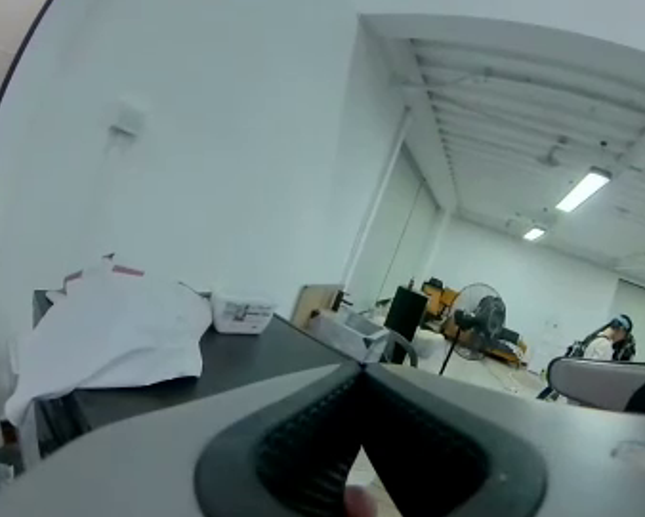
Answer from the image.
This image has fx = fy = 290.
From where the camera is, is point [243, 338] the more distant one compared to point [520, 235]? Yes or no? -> No
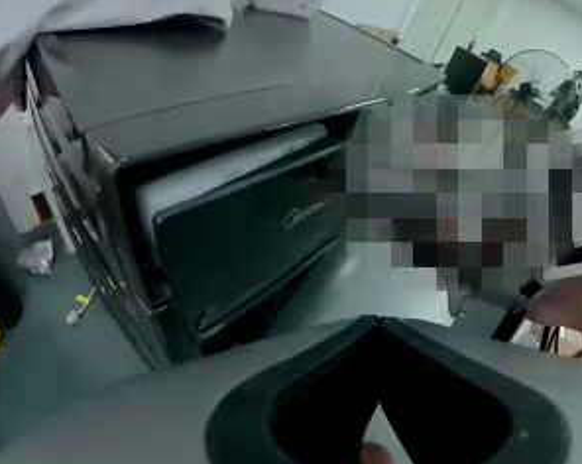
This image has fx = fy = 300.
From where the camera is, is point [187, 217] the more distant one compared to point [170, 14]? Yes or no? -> No
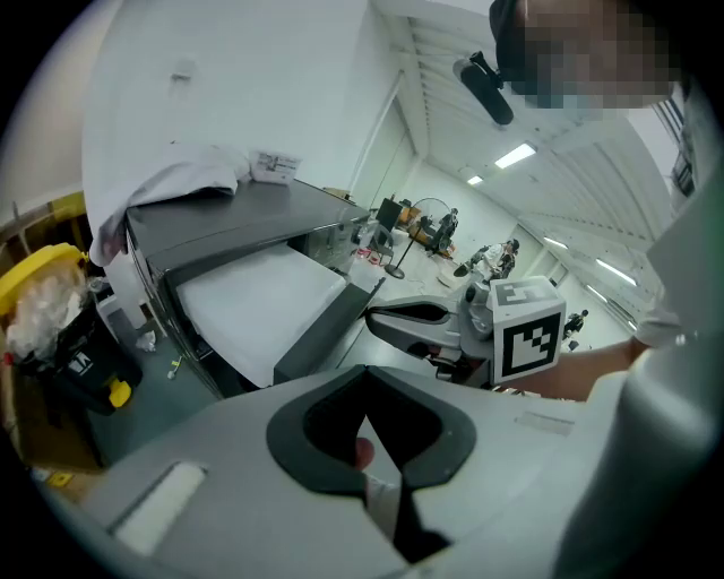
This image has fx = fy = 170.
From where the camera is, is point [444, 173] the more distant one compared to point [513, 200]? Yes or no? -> Yes
